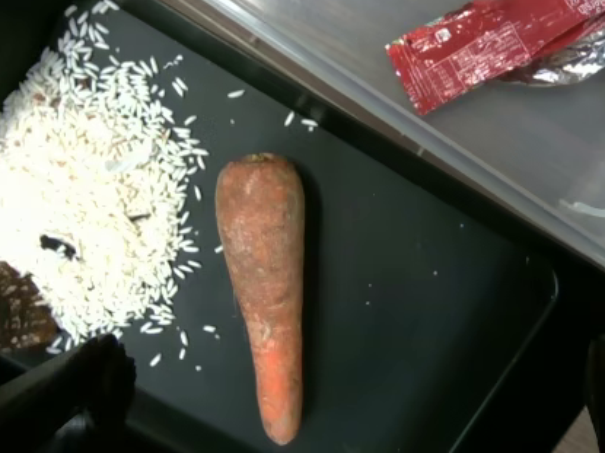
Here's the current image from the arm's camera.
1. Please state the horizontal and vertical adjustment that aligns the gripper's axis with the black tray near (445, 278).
40mm to the right; 56mm down
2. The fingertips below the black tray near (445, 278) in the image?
yes
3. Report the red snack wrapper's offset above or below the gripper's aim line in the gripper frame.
54mm up
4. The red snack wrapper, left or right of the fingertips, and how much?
71mm to the right
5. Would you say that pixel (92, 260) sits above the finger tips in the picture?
yes
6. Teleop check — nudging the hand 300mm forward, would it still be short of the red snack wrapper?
no
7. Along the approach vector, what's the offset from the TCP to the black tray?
104mm
